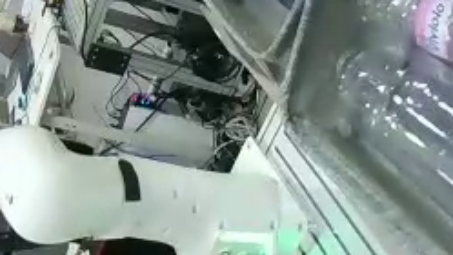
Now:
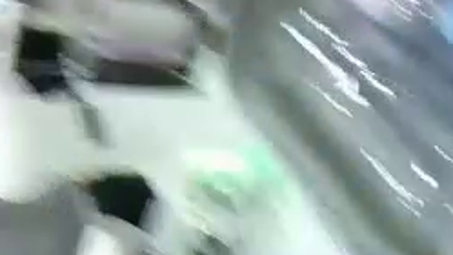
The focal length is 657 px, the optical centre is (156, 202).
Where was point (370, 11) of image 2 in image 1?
[437, 44]
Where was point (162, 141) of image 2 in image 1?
[194, 209]
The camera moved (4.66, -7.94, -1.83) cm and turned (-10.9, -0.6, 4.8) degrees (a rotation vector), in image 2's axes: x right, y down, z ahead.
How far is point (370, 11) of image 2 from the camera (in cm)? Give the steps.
Same point in image 1: (437, 44)
Lens distortion: too large to triangulate
Depth by eye: about 41.6 cm
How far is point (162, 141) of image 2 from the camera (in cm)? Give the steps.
Same point in image 1: (194, 209)
Lens distortion: small
With the camera's turn undone = (194, 209) rotated by (10.9, 0.6, -4.8) degrees = (197, 79)
Disparity in y = 79 - 141 = -62 px
Pixels from centre = 79 - 202 = -123 px
Depth = (focal length * move down - pixels from centre * move ahead) / disparity = (657 * (-7.94) - (-123) * (-1.83)) / (-62) = (-5216.58 - 225.09) / (-62) = -5441.67 / (-62) = 87.8 cm
